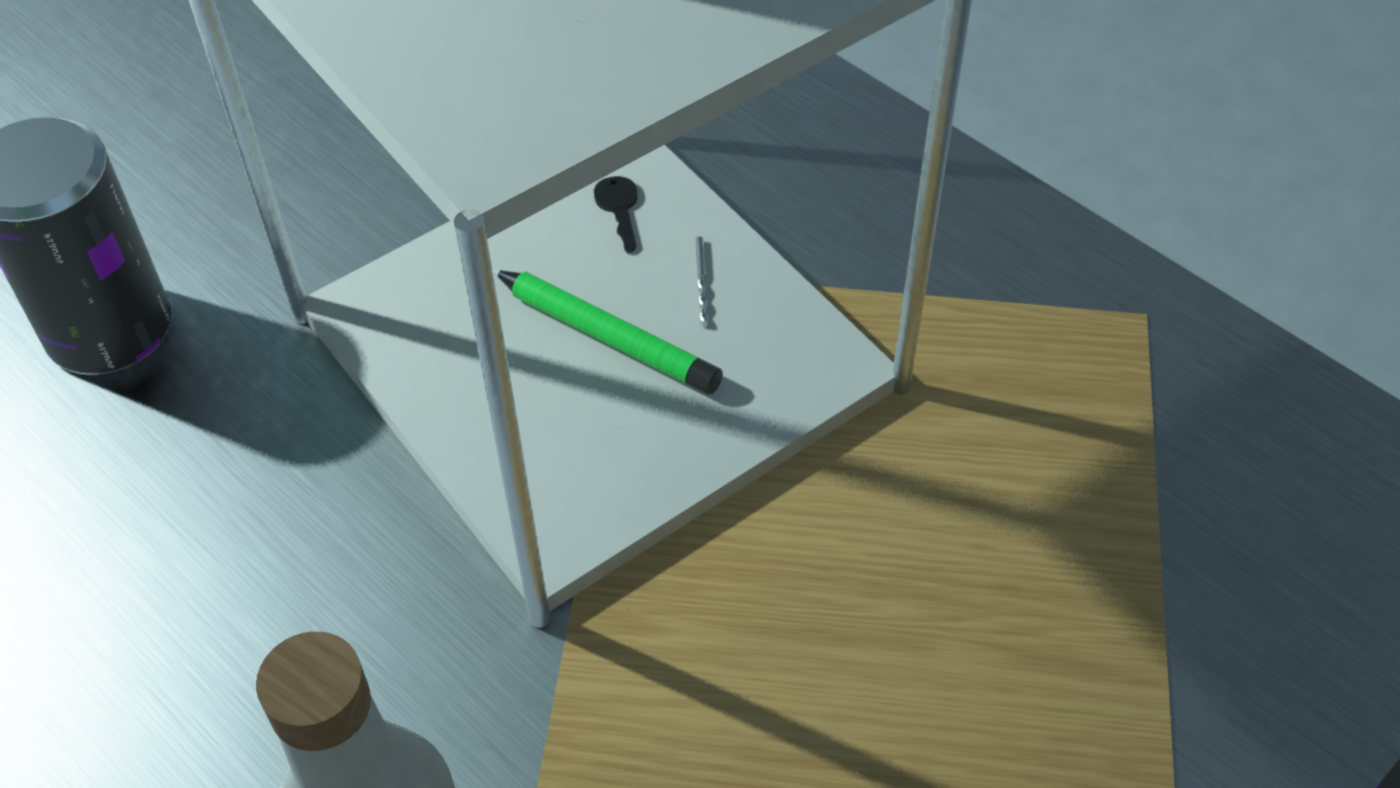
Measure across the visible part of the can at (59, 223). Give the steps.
Actual size ≈ 13.2 cm
Opposite edges: (17, 122), (120, 369)
Size in the image = √((120 - 17)² + (369 - 122)²) = 268 px
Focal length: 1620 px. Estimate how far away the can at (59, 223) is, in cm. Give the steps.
Depth = focal length · actual size / size in the image = 1620 · 13.2 / 268 = 79.8 cm
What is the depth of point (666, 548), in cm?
75.9
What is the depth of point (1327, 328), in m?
1.962
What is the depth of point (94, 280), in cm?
77.2
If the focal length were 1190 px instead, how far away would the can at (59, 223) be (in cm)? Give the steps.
Depth = focal length · actual size / size in the image = 1190 · 13.2 / 268 = 58.6 cm
